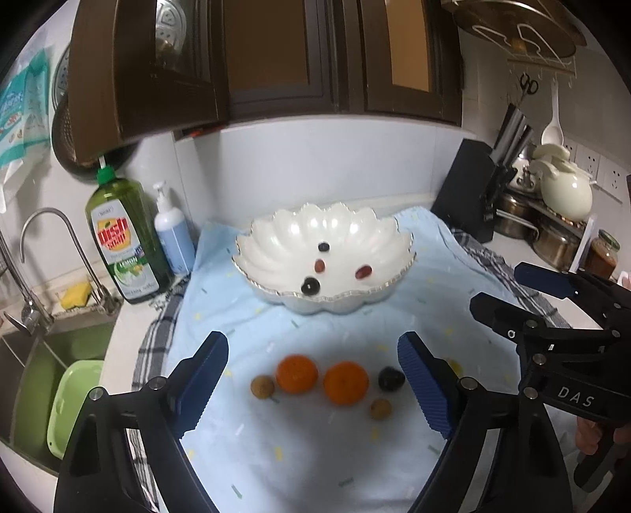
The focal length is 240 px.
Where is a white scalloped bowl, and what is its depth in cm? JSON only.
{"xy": [279, 253], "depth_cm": 44.8}
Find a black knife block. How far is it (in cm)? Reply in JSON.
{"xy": [461, 203], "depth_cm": 47.0}
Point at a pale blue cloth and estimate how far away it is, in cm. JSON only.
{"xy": [288, 453], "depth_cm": 18.2}
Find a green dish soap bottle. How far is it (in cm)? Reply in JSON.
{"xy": [123, 232], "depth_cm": 29.6}
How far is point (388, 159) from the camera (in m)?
0.497
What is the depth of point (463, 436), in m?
0.046
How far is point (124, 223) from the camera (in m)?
0.291
